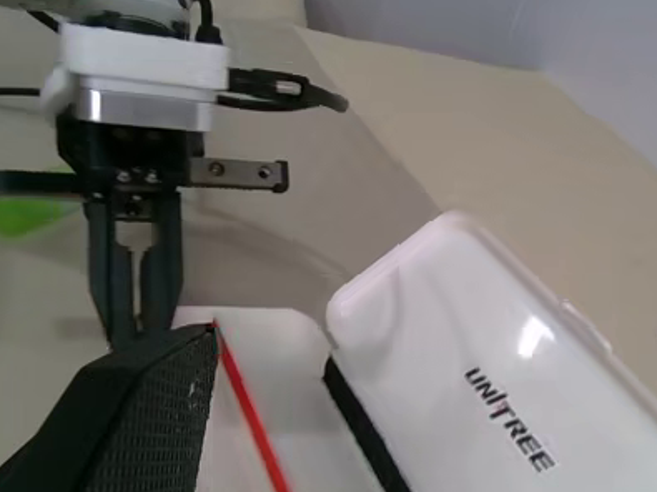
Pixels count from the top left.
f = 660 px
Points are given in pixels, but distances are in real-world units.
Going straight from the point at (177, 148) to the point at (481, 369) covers 15.7 centimeters.
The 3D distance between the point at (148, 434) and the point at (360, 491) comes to 20.5 centimeters.
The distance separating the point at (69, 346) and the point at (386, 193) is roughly 30.2 centimeters.
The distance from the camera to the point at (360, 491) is 26.2 centimeters.
